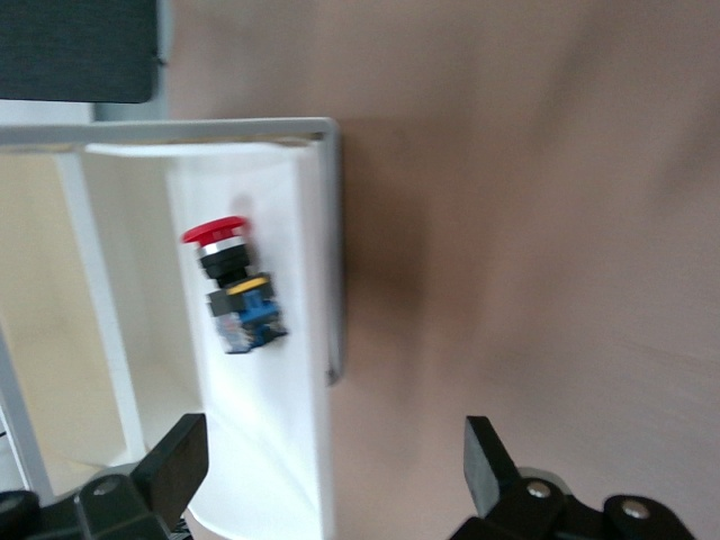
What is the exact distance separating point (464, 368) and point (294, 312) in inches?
6.48

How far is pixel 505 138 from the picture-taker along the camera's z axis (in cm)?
28.8

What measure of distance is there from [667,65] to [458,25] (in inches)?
5.34

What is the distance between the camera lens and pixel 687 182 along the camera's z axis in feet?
0.720

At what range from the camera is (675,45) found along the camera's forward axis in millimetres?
212

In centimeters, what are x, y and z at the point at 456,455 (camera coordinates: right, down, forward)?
(8.1, 15.8, 38.1)

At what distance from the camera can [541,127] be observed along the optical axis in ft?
0.882

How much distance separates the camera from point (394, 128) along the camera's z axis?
1.180 feet

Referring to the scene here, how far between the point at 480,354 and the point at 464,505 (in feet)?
0.496

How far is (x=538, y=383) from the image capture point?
307 millimetres

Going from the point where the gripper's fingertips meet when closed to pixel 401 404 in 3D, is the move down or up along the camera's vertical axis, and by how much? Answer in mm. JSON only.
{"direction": "down", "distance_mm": 64}

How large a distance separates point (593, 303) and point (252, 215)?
21.8 centimetres

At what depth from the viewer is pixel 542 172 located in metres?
0.274

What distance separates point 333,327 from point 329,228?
4.14 inches

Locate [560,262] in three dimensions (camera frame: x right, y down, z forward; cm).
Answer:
(12.6, -0.8, 27.7)

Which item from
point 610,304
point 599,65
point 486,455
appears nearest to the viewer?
point 486,455

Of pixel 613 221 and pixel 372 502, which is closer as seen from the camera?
pixel 613 221

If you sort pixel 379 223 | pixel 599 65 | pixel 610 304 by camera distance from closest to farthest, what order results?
pixel 599 65
pixel 610 304
pixel 379 223

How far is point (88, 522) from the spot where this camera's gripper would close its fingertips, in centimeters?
8.6

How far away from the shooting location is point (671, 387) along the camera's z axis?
24.4 cm

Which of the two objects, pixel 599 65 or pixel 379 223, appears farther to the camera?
pixel 379 223

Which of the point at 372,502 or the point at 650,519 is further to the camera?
the point at 372,502

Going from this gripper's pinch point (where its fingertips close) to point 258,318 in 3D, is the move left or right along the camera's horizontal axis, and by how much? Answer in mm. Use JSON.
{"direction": "left", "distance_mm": 55}

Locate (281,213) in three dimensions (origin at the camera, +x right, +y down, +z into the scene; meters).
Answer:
(-0.046, -0.035, 0.245)

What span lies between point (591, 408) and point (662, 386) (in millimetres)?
47

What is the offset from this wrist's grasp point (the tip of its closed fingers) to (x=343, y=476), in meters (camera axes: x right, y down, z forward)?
(-0.014, 0.188, 0.375)

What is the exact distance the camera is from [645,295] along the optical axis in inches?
9.62
